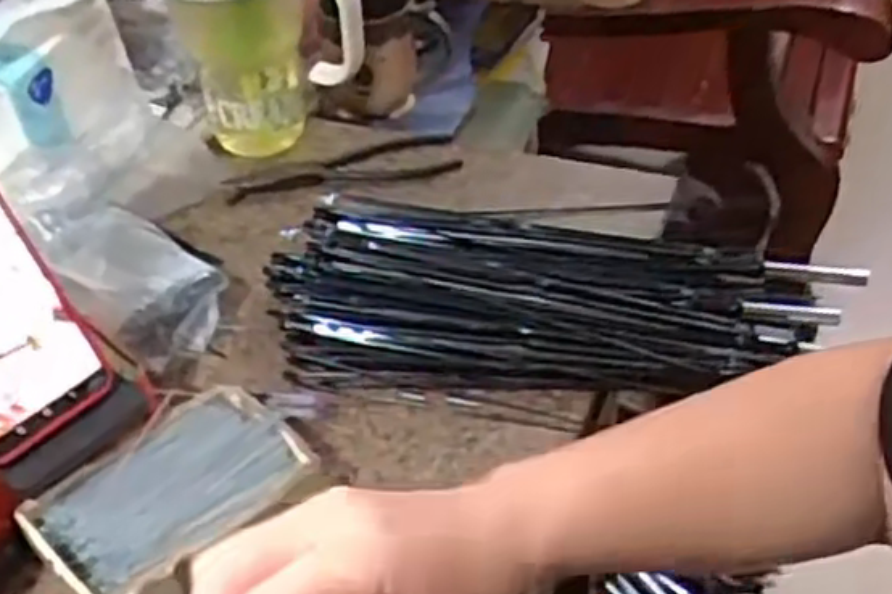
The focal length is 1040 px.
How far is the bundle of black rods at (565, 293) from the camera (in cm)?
63.4
